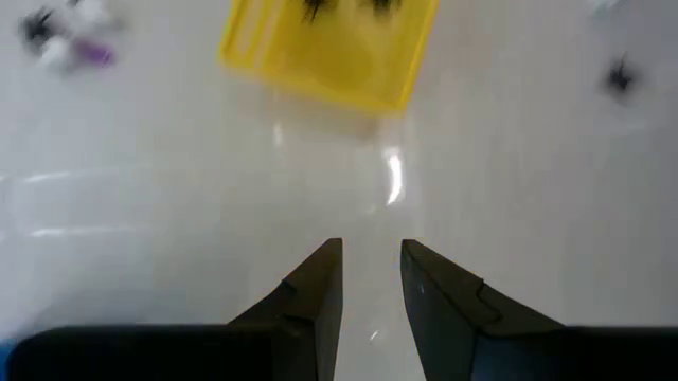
Tool tip moves 10 inches along its heading. Still short of the yellow basket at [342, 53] afterwards? True or false? Answer: false
Tell me if the yellow basket is further right than the fingers. True or false? Answer: false
Teleop question: on the wrist feed, do I drive up or down to aim at the yellow basket? Answer in a sentence. Answer: In my own camera frame, to point at the yellow basket I have to go up.
